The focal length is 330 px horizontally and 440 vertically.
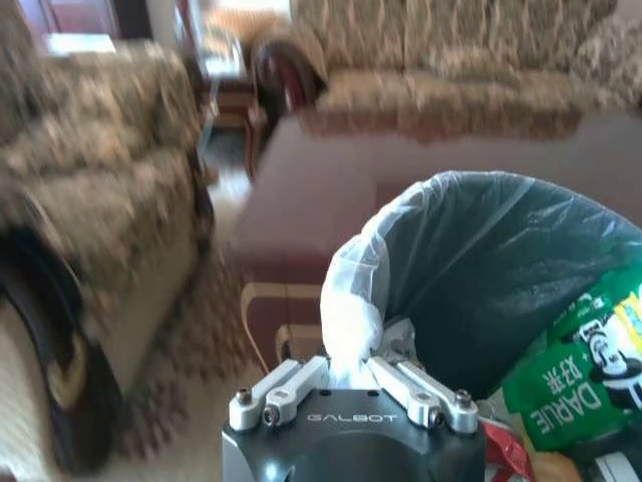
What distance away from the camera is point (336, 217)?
74.9 centimetres

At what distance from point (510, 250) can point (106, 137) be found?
1.21 m

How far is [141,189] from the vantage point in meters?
0.99

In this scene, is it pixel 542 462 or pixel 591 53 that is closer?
pixel 542 462

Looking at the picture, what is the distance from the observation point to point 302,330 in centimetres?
78.9

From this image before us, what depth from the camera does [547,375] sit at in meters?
0.25

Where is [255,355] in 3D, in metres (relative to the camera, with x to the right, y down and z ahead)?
(-0.250, 0.304, 1.160)

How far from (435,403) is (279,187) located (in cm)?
75.1

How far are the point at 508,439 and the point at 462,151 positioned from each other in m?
0.92

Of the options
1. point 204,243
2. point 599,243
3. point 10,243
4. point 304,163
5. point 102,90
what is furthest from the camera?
point 204,243

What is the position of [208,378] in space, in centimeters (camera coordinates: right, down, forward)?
(-39.9, 34.6, 110.2)

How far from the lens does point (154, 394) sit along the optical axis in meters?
1.06

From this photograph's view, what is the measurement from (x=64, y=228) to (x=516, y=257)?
999mm

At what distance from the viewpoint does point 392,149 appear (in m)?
1.04

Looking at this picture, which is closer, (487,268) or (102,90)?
(487,268)

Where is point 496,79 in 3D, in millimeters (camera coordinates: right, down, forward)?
(944, -673, 1782)

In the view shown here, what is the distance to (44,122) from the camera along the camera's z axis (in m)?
1.15

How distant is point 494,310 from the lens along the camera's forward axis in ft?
0.90

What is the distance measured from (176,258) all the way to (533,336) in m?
1.24

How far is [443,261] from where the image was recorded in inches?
10.43

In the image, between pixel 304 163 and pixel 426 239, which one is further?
pixel 304 163

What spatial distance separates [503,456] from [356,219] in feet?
1.77

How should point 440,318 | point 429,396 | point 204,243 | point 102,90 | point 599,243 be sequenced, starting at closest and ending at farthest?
point 429,396
point 599,243
point 440,318
point 102,90
point 204,243
